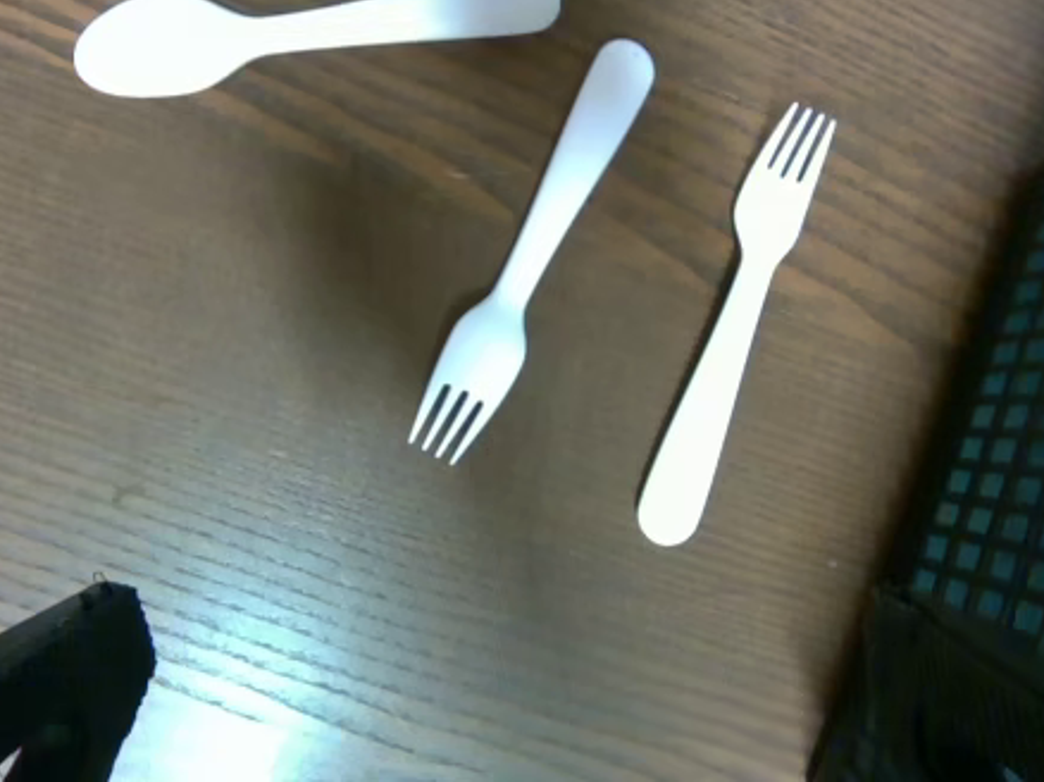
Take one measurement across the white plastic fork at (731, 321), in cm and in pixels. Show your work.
True size ≈ 16.9 cm
Endpoints: (656, 541), (805, 108)
Size in the image = √((805 - 656)² + (541 - 108)²) = 458 px
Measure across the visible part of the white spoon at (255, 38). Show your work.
True size ≈ 15.8 cm
Endpoints: (76, 49), (554, 20)
Size in the image = √((554 - 76)² + (49 - 20)²) = 479 px
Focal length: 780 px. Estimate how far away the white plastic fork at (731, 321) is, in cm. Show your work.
Depth = focal length × true size / size in the image = 780 × 16.9 / 458 = 28.8 cm
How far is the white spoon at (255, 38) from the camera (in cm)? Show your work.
Depth = focal length × true size / size in the image = 780 × 15.8 / 479 = 25.7 cm
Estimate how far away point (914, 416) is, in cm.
29.2
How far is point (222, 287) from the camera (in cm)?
25.0
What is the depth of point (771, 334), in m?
0.283
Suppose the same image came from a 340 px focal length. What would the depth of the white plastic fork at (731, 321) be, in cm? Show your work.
Depth = focal length × true size / size in the image = 340 × 16.9 / 458 = 12.5 cm
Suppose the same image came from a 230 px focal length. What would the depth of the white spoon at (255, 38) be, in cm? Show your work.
Depth = focal length × true size / size in the image = 230 × 15.8 / 479 = 7.6 cm
